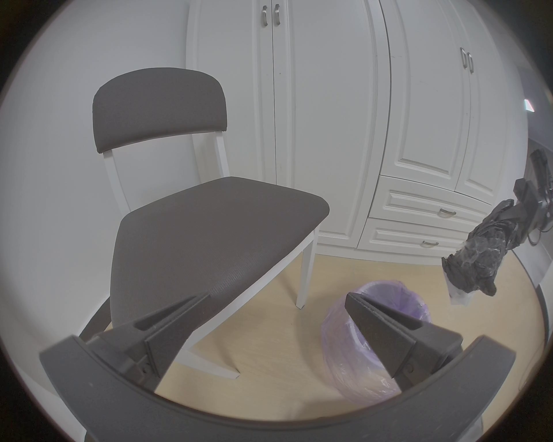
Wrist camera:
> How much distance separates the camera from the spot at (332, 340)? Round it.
The depth is 26 cm.
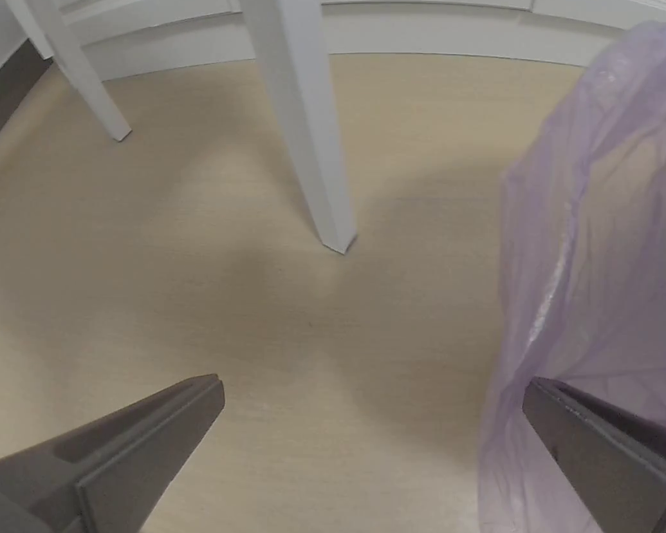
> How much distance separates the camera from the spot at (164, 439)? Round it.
The depth is 7 cm.
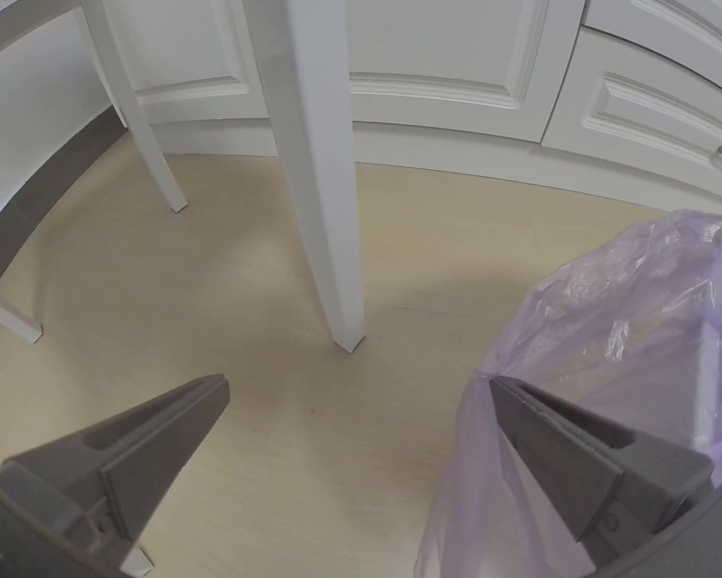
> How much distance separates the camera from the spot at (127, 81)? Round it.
The depth is 23 cm.
